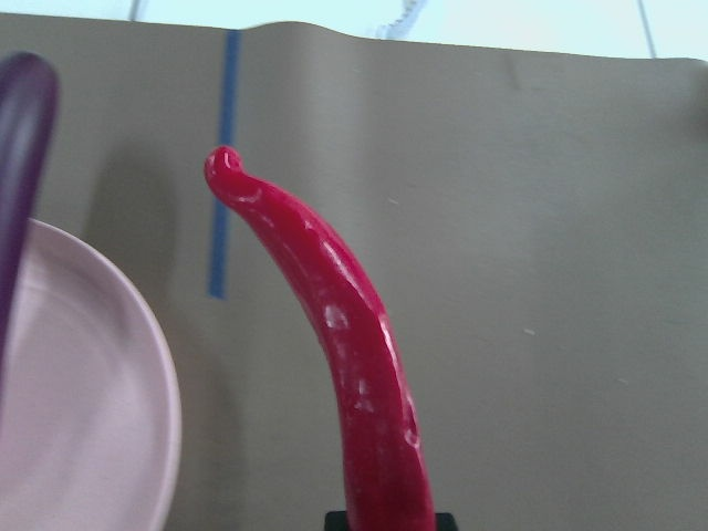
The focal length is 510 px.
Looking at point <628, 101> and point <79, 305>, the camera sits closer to point <79, 305>.
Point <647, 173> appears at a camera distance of 35.0 centimetres.
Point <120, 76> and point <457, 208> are 23.9 centimetres apart.
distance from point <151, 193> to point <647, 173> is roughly 32.7 centimetres
